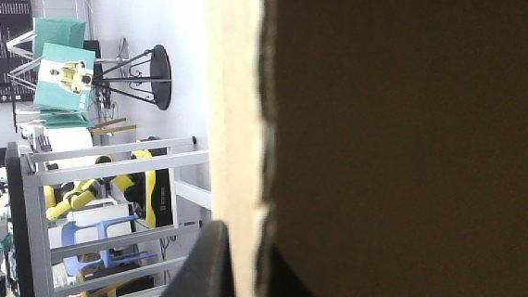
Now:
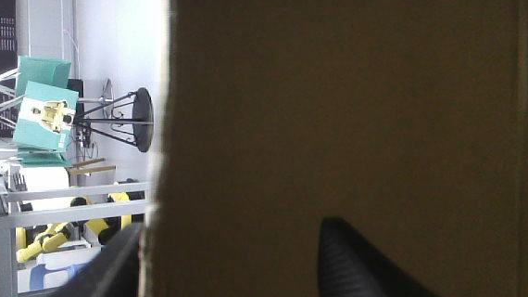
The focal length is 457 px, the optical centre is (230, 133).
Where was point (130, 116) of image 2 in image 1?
[148, 74]
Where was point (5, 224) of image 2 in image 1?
[33, 182]
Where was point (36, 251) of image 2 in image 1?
[65, 209]
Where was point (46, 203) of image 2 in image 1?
[72, 162]
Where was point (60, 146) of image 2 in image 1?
[81, 106]
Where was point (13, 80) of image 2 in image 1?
[30, 42]
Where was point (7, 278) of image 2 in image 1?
[39, 235]
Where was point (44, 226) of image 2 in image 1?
[72, 185]
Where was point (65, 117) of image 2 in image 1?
[84, 77]
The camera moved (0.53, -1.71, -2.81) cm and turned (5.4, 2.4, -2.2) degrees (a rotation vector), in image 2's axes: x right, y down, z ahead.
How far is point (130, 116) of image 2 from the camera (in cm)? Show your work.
Match in image 1: (148, 74)
Lens distortion: small
Corrected for the turn = (148, 74) rotated by (-5.4, -2.4, 2.2) degrees = (130, 114)
Disparity in y = 114 - 116 = -2 px, too small to triangulate
Estimated depth ≈ 398.6 cm
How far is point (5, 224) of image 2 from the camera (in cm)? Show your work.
Match in image 1: (33, 182)
Lens distortion: small
Corrected for the turn = (33, 182) rotated by (-5.4, -2.4, 2.2) degrees = (4, 219)
Disparity in y = 219 - 224 = -5 px, too small to triangulate
Estimated depth ≈ 166.6 cm
